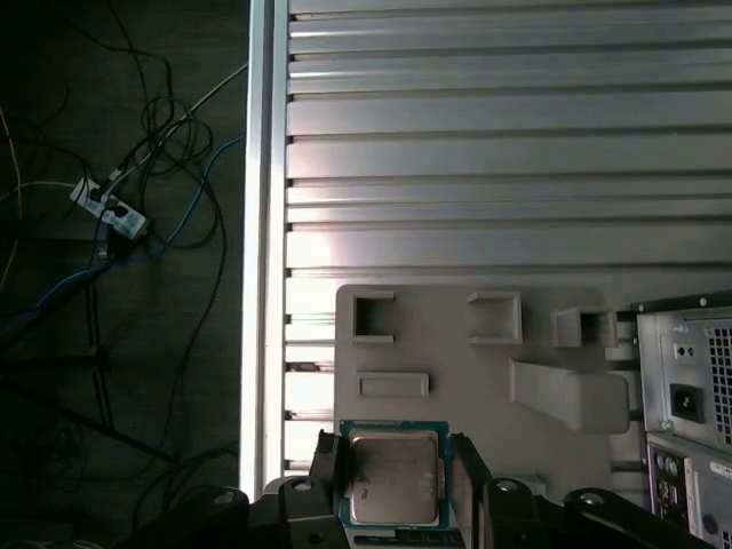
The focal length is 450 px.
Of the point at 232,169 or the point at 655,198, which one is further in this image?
the point at 232,169

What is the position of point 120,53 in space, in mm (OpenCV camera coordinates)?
(-727, -674, 1324)

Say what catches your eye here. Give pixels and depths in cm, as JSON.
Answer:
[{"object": "grey parts tray", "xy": [458, 353], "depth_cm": 36.6}, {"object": "floor", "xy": [69, 257], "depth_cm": 125.3}, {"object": "ribbed metal table", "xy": [492, 137], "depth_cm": 39.4}, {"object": "cpu", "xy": [392, 478], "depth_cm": 15.0}]

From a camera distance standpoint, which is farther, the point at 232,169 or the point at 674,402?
the point at 232,169

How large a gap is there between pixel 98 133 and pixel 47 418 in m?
0.821

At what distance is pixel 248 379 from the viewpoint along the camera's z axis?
0.377 metres

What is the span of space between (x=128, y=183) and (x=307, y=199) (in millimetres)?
1119

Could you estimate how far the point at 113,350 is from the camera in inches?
48.80

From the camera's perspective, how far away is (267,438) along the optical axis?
374 millimetres

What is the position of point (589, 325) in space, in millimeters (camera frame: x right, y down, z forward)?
(175, 35, 351)

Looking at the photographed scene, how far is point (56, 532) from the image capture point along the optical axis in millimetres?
1175

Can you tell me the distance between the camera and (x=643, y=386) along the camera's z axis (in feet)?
1.162

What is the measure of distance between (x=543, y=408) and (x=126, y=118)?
142.2 centimetres

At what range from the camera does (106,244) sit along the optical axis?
122.3 centimetres

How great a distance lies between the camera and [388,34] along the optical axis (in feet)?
1.348

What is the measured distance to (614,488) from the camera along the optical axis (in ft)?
1.168

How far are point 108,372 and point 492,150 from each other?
1.231 metres

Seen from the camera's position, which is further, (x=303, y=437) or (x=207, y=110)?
(x=207, y=110)
